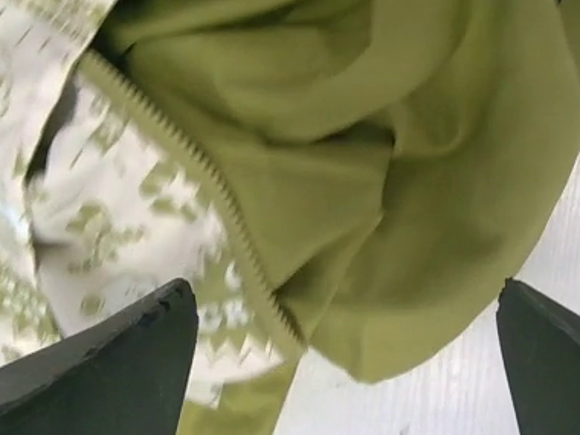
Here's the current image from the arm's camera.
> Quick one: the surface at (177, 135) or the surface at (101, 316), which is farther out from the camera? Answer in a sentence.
Comparing the surface at (177, 135) and the surface at (101, 316), the more distant object is the surface at (101, 316).
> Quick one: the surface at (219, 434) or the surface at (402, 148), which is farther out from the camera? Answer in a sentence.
Comparing the surface at (219, 434) and the surface at (402, 148), the more distant object is the surface at (219, 434).
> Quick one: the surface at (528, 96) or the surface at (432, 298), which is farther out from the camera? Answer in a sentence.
Comparing the surface at (528, 96) and the surface at (432, 298), the more distant object is the surface at (432, 298).
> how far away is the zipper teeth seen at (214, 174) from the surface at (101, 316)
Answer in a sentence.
A straight line from the surface at (101, 316) to the zipper teeth seen at (214, 174) would be 8.5 cm long.
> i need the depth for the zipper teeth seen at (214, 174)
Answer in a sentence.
Seen from the camera, the zipper teeth seen at (214, 174) lies at a depth of 22.9 cm.
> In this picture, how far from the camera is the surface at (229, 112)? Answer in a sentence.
The camera is separated from the surface at (229, 112) by 23.3 cm.
